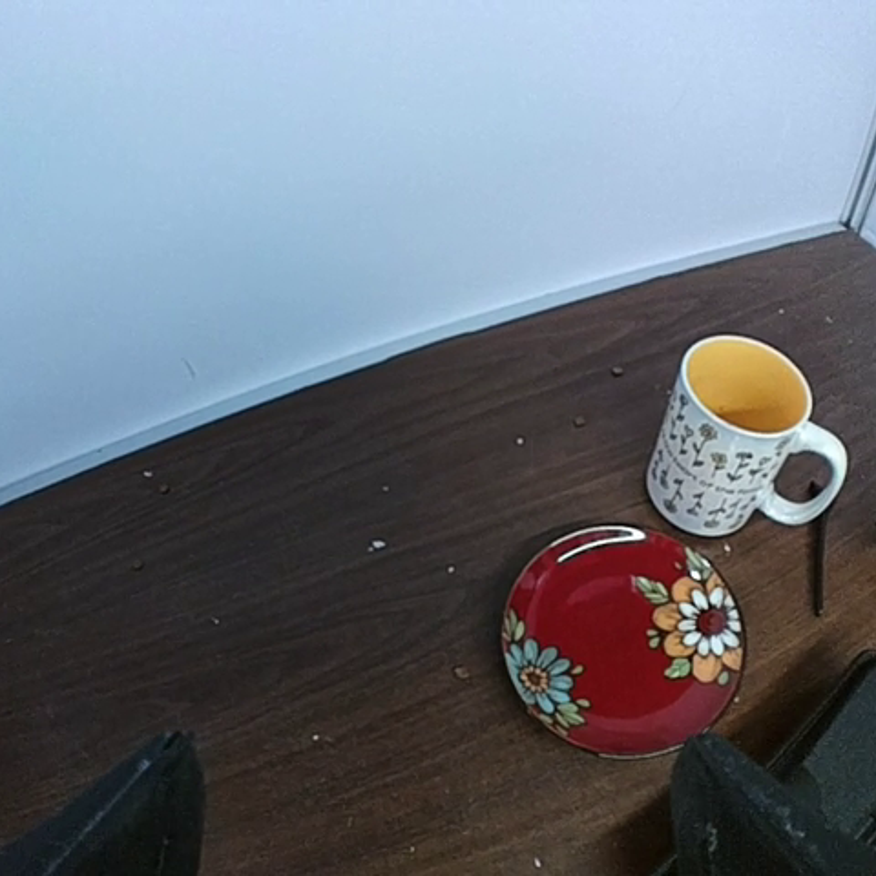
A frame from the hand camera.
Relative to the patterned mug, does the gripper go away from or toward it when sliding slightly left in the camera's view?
away from

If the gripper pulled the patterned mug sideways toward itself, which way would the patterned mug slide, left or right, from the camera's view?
left

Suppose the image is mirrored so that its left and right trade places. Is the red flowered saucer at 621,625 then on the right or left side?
left

